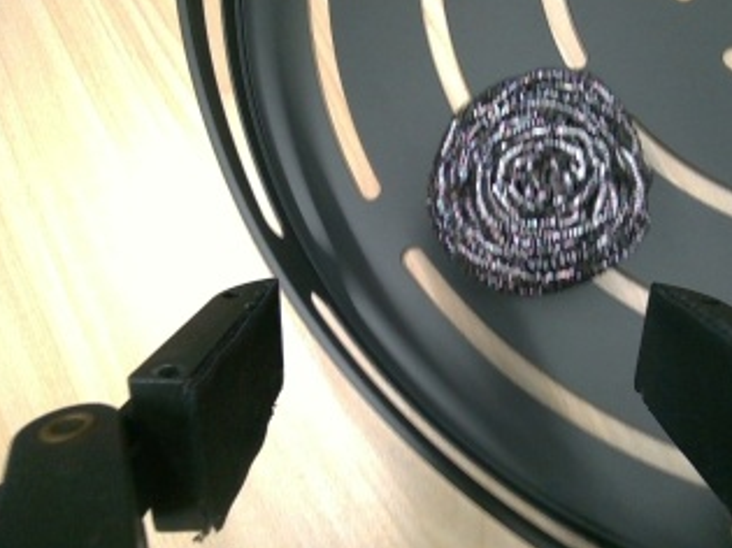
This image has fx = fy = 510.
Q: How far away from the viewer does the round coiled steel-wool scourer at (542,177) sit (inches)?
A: roughly 4.7 in
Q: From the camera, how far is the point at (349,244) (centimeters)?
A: roughly 16.9 cm
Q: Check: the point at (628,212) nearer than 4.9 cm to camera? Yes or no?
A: no
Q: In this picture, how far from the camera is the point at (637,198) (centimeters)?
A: roughly 11.5 cm
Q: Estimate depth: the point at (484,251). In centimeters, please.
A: roughly 12.6 cm
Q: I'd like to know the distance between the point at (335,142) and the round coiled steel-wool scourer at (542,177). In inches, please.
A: roughly 3.1 in
